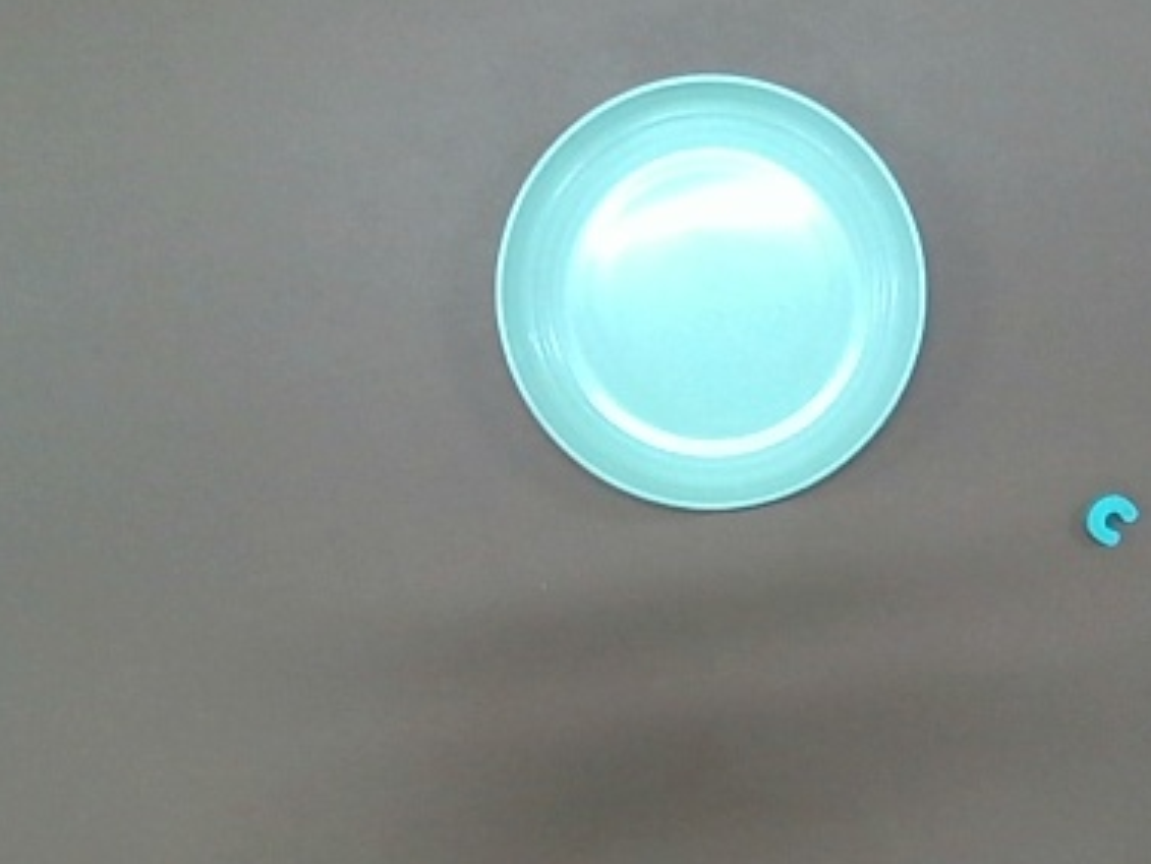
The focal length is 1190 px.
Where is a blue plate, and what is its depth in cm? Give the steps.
Location: (712, 270)
Opposite edges: (711, 77), (711, 508)
Apparent size = 508 − 77 = 431 px
Physical size ≈ 19.7 cm
Depth = focal length × physical size ÷ apparent size = 1190 × 19.7 ÷ 431 = 54.4 cm
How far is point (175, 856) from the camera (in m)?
0.605
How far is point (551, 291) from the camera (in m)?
0.553
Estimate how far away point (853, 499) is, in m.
0.583
